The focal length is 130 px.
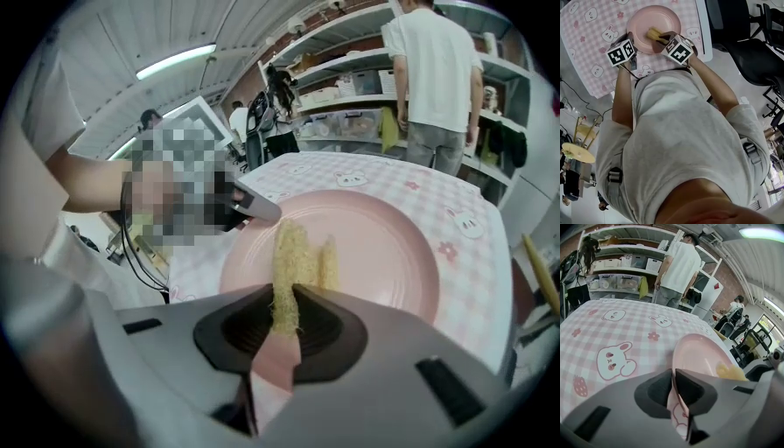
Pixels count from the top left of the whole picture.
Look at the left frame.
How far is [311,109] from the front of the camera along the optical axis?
55.02 inches

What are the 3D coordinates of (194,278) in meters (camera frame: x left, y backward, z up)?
(0.163, -0.202, -0.108)

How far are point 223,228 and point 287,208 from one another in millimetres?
111

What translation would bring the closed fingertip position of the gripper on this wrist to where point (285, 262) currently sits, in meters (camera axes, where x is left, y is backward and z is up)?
(-0.009, 0.001, 0.018)

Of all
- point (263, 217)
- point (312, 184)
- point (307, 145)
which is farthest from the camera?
point (307, 145)

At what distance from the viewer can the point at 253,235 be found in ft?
0.667

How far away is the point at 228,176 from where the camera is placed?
0.139 metres

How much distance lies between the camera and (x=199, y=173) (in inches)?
4.26

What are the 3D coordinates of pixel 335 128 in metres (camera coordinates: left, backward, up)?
(-0.597, -1.282, 1.058)

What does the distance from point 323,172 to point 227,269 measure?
1.131ft

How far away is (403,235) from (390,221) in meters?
0.025

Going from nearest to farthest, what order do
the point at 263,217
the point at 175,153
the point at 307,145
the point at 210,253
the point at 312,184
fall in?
the point at 175,153 < the point at 263,217 < the point at 210,253 < the point at 312,184 < the point at 307,145

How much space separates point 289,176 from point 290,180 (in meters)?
0.028

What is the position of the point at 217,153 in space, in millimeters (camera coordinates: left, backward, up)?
(65, -115, 66)

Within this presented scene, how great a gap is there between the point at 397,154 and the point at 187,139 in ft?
5.231

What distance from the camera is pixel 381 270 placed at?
13.1 centimetres

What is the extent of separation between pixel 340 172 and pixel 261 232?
0.278 meters

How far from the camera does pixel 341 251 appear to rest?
168 mm

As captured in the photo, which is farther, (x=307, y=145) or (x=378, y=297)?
(x=307, y=145)

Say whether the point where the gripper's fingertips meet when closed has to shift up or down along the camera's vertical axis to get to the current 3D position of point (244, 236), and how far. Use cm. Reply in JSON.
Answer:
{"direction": "up", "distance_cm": 2.8}

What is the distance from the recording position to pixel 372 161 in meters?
0.337

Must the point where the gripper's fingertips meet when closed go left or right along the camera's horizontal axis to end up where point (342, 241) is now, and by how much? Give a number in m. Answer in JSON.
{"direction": "right", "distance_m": 0.090}

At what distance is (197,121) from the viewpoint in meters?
0.095

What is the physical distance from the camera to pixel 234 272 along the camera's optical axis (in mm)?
173

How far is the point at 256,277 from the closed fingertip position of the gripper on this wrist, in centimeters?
7.7

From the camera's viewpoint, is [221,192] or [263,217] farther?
[263,217]

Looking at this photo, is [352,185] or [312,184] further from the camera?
[312,184]
